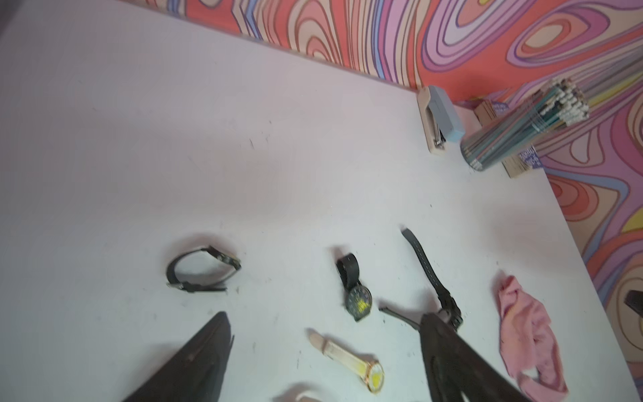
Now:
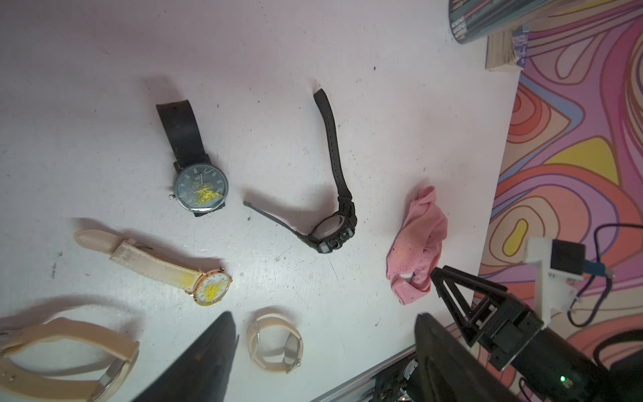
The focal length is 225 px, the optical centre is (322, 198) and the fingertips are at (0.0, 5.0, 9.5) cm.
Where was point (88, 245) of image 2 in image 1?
[313, 344]
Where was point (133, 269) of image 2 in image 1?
[335, 360]
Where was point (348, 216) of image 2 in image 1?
[453, 308]
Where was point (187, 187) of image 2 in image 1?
[353, 302]
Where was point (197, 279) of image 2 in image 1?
[366, 368]
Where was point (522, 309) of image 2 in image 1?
out of view
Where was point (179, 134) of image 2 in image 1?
[351, 271]
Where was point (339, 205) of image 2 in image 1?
[441, 302]
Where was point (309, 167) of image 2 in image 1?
[411, 278]
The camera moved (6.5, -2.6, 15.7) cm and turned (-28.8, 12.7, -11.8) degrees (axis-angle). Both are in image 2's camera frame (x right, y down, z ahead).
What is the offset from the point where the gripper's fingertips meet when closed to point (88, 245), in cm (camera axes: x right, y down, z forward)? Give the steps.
In image 1: (313, 344)
Lens distortion: small
With the camera's turn undone = (313, 344) rotated by (28.8, -12.7, 11.8) degrees = (251, 209)
Disparity in x = 251 - 88 = 163 px
Pixels from centre = 251 - 322 = -71 px
Depth = (focal length · move right - pixels from centre · move ahead) / disparity = (225 · 6.5 - (-71) · 15.7) / 163 = (1462.5 - (-1114.7)) / 163 = 2577.2 / 163 = 15.8 cm
Right of the camera ≈ -16.5 cm
Down from the camera ≈ 3.1 cm
Offset = (right, down, depth) - fingertips = (-16.5, 3.1, 15.8) - (0.0, 5.0, 9.5) = (-16.5, -1.9, 6.3) cm
Between the fingers? no
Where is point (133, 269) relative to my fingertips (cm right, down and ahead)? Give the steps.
In image 1: (335, 360)
Lens distortion: small
With the camera's turn undone = (335, 360) rotated by (28.8, -12.7, 11.8) degrees = (269, 222)
Disparity in x = 269 - 133 = 136 px
Pixels from centre = 269 - 322 = -53 px
Depth = (focal length · move right - pixels from centre · move ahead) / disparity = (225 · 6.5 - (-53) · 15.7) / 136 = (1462.5 - (-832.1)) / 136 = 2294.6 / 136 = 16.9 cm
Right of the camera ≈ -14.3 cm
Down from the camera ≈ 5.0 cm
Offset = (right, down, depth) - fingertips = (-14.3, 5.0, 16.9) - (0.0, 5.0, 9.5) = (-14.3, 0.0, 7.4) cm
Between the fingers? no
